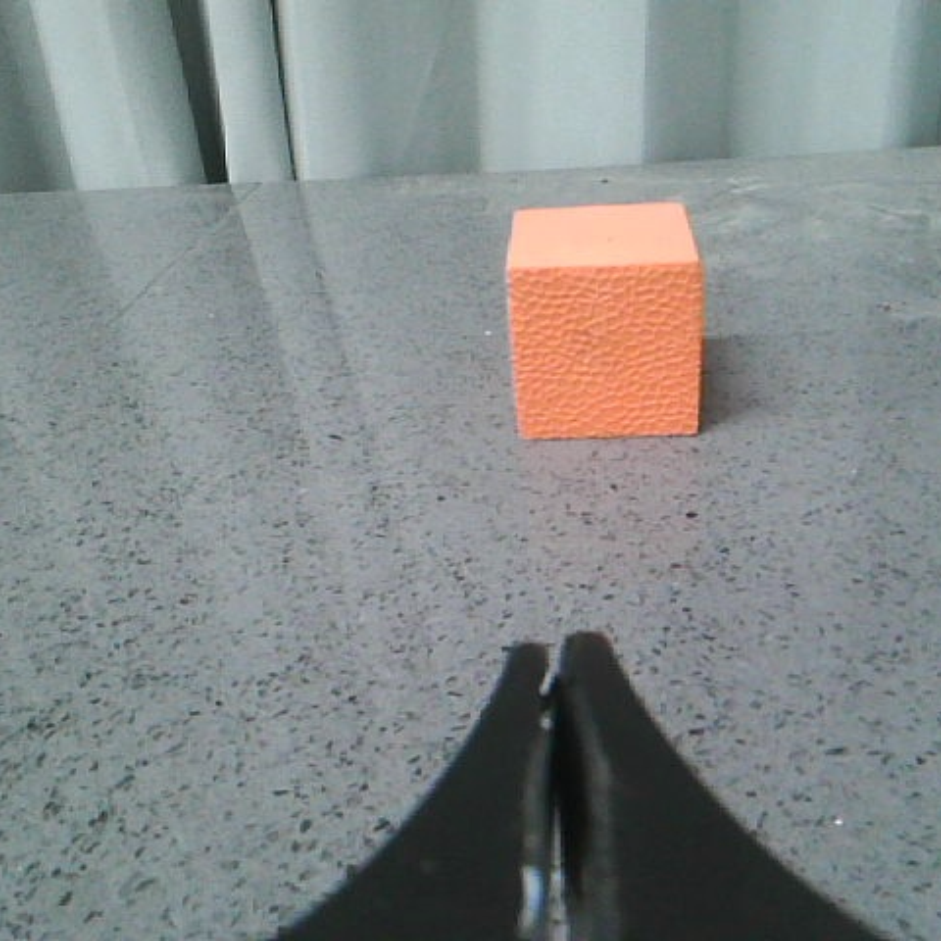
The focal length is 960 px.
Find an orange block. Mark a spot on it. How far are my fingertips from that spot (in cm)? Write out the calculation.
Where the fingertips would meet: pixel (573, 710), depth ≈ 11.7 cm
Orange block: pixel (606, 279), depth ≈ 29.4 cm
Ahead = object depth − fingertip depth = 29.4 − 11.7 = 17.7 cm
Right of the fingertips ≈ 1.1 cm
Down from the fingertips ≈ -8.4 cm
Distance = √(ahead² + right² + down²) = √(17.7² + 1.1² + (-8.4)²) = 19.6 cm
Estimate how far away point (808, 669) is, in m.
0.23
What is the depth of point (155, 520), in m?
0.30
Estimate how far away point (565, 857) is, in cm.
10.0
